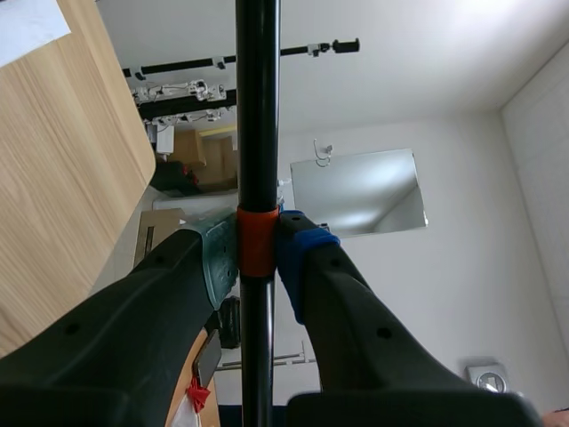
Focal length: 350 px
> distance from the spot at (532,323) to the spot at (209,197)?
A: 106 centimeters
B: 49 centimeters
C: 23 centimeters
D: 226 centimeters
D
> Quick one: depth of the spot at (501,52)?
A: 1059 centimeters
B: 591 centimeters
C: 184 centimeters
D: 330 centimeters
C
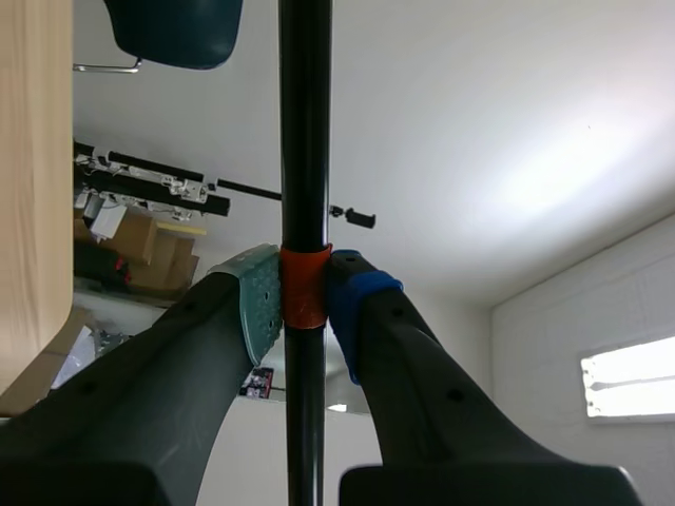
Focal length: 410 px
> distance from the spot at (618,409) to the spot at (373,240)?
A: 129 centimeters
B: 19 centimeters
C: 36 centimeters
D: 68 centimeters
A
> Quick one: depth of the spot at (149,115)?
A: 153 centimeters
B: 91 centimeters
A
